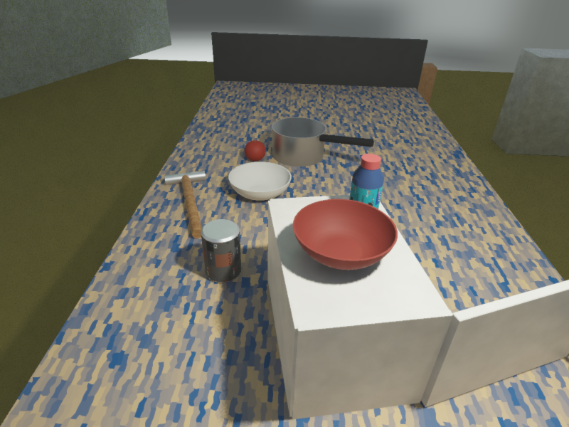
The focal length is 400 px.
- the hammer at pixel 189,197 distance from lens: 102.2 cm
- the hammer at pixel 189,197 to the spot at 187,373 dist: 49.3 cm
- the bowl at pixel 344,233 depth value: 62.4 cm
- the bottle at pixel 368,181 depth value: 61.9 cm
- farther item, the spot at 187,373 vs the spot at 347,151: The spot at 347,151
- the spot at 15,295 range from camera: 171.9 cm
